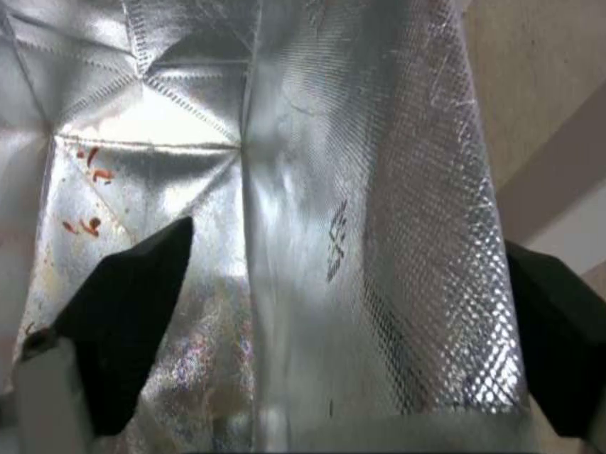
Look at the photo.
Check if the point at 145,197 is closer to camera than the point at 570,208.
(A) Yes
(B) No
(B) No
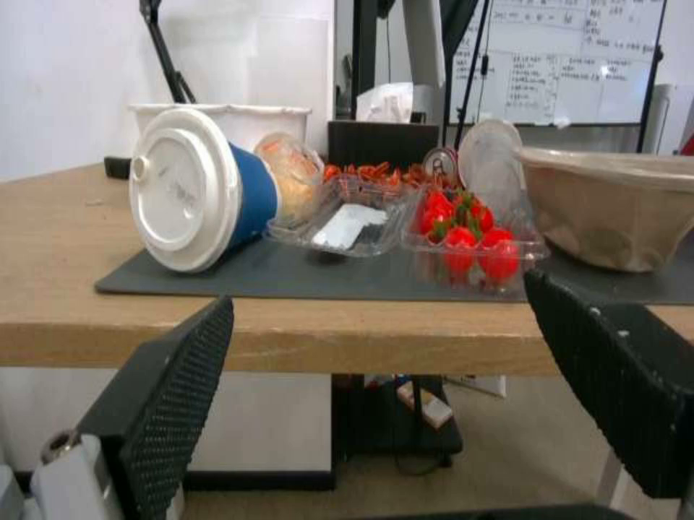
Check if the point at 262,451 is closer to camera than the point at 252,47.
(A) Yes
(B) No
(B) No
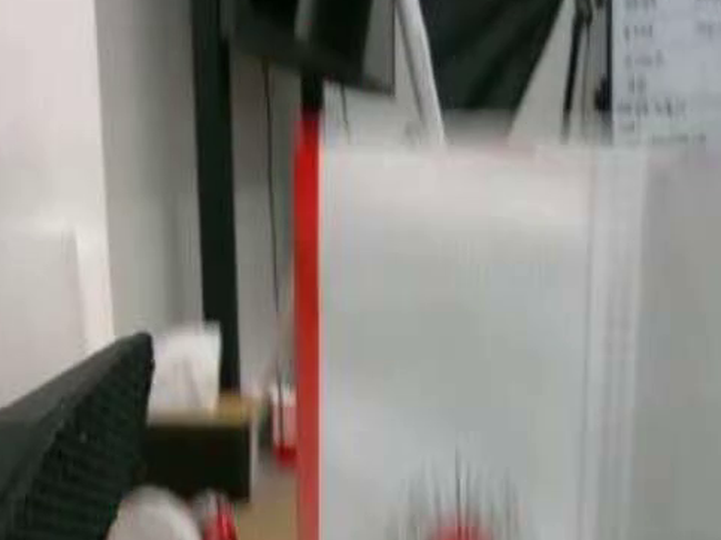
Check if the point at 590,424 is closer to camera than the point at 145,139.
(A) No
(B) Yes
(B) Yes
